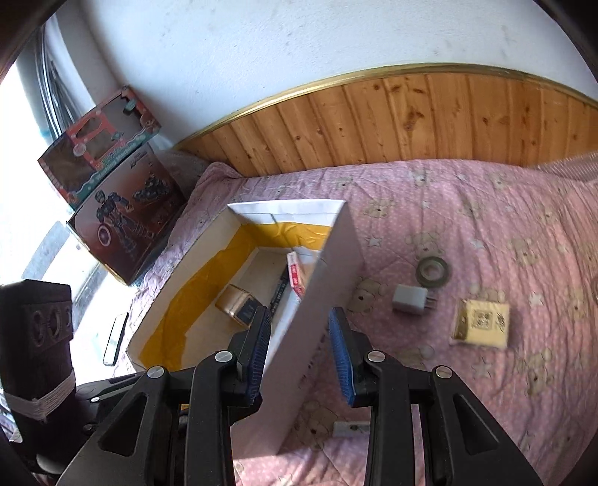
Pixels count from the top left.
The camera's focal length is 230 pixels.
The point at (242, 414) is how far from the camera?
Answer: Depth: 0.10 meters.
Please tell me the depth of the point at (119, 249) as seen from the camera.
Answer: 0.62 meters or so.
does the point at (403, 260) sit closer to the lens than the grey plug at pixel (411, 299) does
Yes or no?
Answer: no
Judge whether the tape roll at pixel (434, 271) lies more than 0.45 meters away from the camera. Yes or no?
Answer: no
what is distance of the dark phone at pixel (116, 338) to the camera
Answer: It's 0.47 meters away.
I need the actual distance from the point at (460, 223) to the wooden headboard at pixel (411, 123), not the on-screen one.
Answer: Around 0.25 meters, point to point.
Find the distance between the dark phone at pixel (116, 338) and the grey plug at pixel (411, 299).
Answer: Approximately 0.73 meters.
